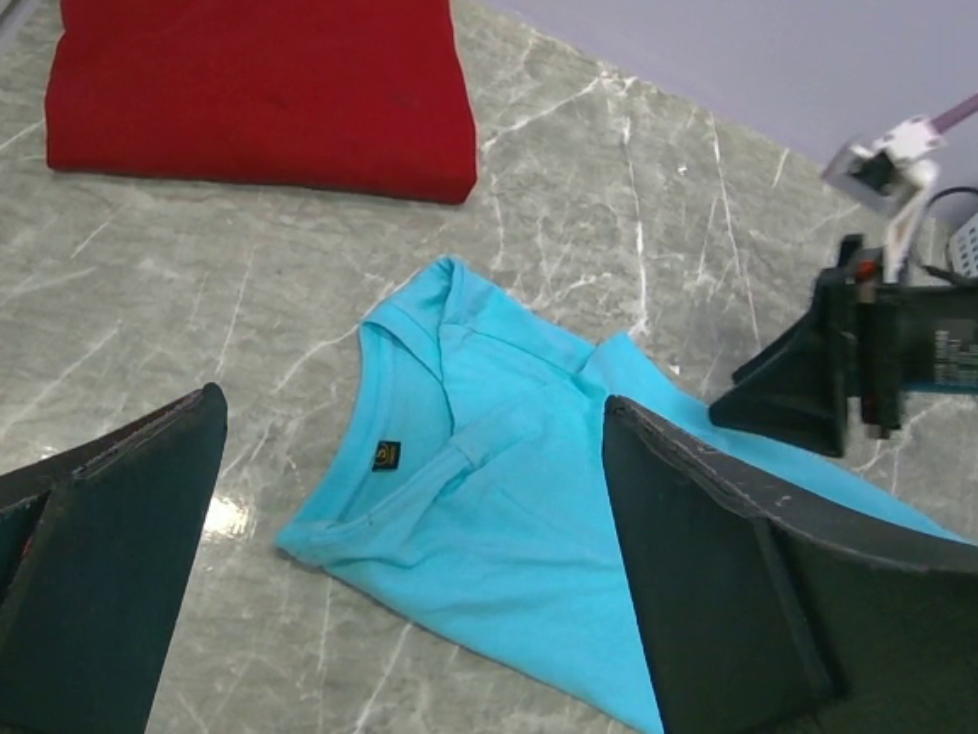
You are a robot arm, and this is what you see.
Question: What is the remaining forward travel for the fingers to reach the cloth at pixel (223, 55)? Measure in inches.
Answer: 12.9 in

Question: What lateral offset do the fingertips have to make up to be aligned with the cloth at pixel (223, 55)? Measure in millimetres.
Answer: Left 137 mm

